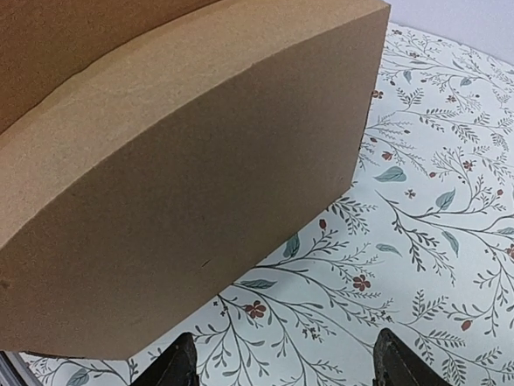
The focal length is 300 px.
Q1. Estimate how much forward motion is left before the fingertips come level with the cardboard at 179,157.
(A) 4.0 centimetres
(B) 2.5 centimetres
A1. A

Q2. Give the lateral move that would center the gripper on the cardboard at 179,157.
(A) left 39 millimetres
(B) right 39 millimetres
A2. A

